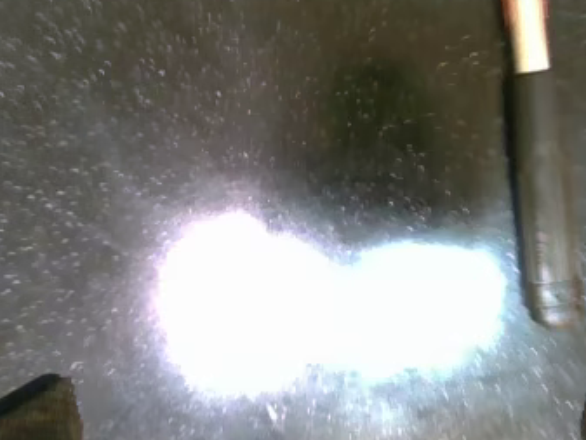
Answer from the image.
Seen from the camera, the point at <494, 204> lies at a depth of 0.187 m.
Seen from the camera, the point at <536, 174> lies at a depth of 0.178 m.
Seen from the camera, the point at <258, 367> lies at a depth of 0.208 m.
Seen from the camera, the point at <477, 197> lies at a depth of 0.187 m.
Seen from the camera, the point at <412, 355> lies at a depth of 0.199 m.
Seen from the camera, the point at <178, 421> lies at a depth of 0.216 m.
